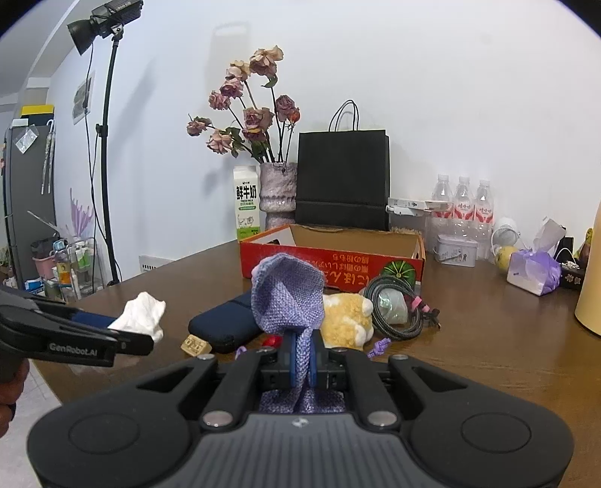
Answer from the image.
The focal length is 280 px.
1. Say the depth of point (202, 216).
approx. 107.7 centimetres
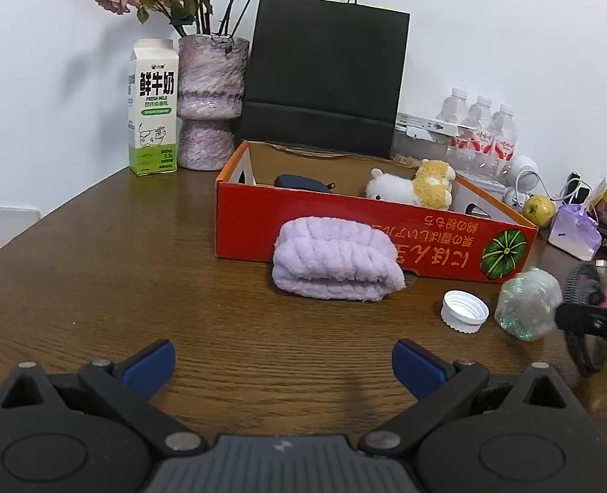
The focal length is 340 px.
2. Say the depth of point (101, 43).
approx. 54.3 centimetres
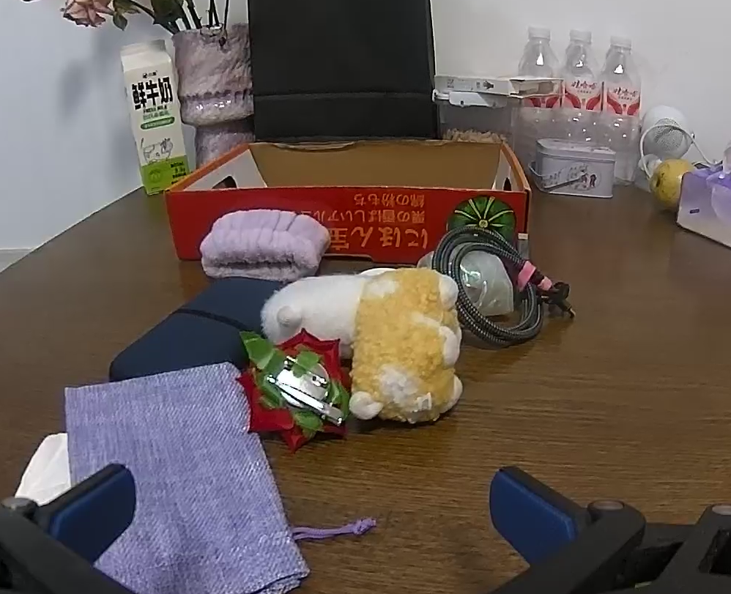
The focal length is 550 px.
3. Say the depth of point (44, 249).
approx. 58.8 centimetres
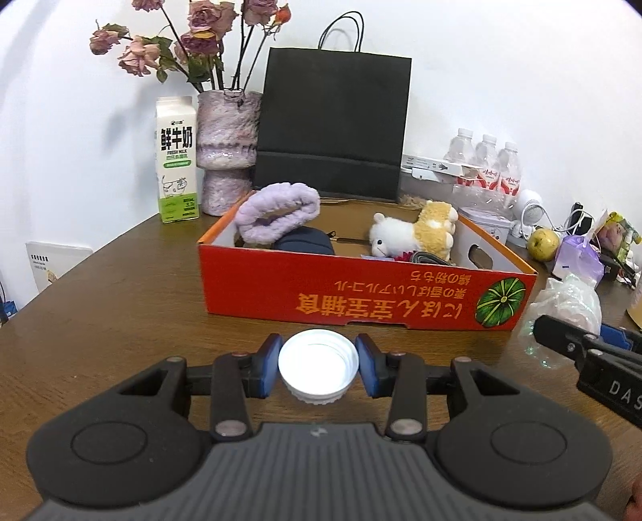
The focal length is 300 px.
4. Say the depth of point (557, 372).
approx. 21.2 centimetres
